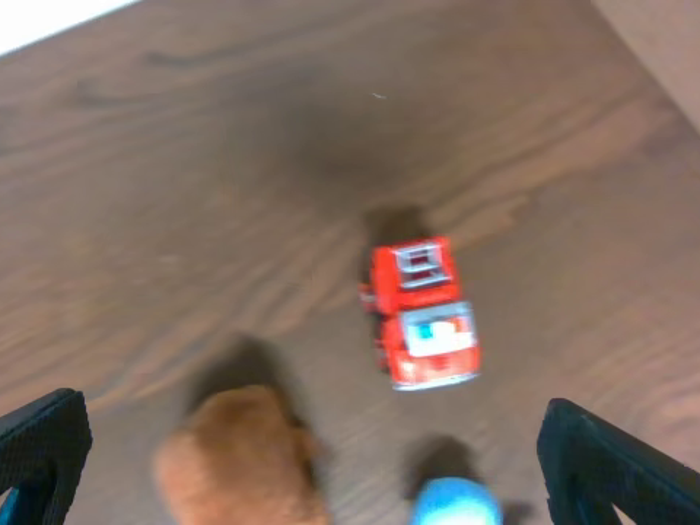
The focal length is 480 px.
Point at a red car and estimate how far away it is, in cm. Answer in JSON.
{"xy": [413, 296], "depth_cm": 29.3}
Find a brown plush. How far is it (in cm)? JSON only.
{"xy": [234, 458], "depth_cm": 28.3}
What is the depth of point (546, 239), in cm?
36.1
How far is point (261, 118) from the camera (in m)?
0.401
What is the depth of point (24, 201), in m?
0.390
